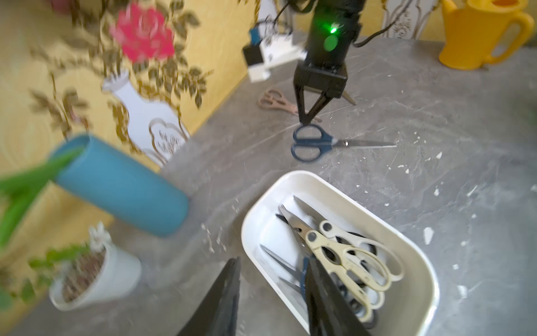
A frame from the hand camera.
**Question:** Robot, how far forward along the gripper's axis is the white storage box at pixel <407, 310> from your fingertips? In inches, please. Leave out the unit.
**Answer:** 2.6

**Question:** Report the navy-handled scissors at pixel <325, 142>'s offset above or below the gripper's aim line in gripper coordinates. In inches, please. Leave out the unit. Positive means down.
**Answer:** +2.5

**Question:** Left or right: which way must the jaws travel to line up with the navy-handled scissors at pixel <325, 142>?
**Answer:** right

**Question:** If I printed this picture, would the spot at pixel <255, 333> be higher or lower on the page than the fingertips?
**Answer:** lower

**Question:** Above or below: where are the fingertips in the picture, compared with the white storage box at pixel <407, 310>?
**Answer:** above

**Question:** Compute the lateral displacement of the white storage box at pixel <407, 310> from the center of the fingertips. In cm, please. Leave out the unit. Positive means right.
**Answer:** +17.0

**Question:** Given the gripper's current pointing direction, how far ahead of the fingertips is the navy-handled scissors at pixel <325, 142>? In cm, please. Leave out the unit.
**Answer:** 32.6

